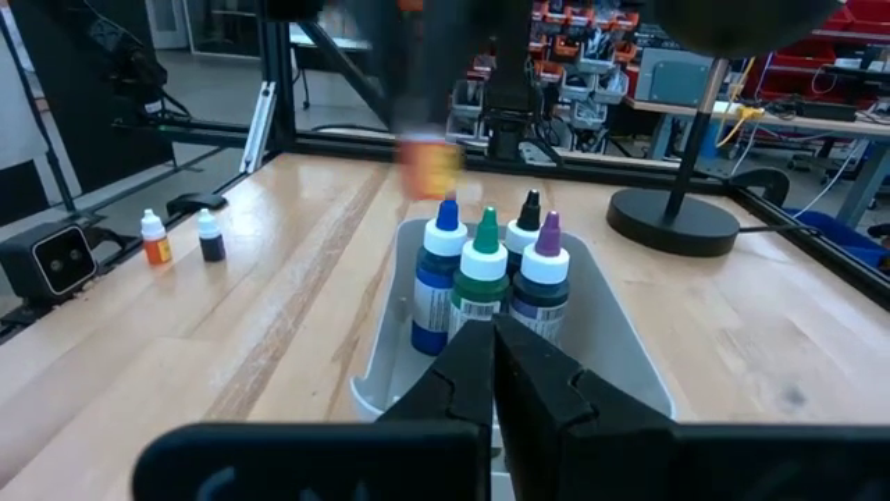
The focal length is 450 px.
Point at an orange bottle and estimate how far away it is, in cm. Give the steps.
Pixel: (155, 238)
Opposite edges: (147, 209), (161, 264)
Span in pixels = √((161 - 147)² + (264 - 209)²) = 57 px
True span ≈ 5.1 cm
Depth = focal length × true span / span in pixels = 450 × 5.1 / 57 = 40.3 cm
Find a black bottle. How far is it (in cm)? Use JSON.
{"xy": [209, 233], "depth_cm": 40.4}
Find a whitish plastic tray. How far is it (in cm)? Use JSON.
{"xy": [611, 347], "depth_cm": 26.4}
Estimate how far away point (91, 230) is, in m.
0.380
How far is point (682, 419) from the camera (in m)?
0.291
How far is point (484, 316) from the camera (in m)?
0.277
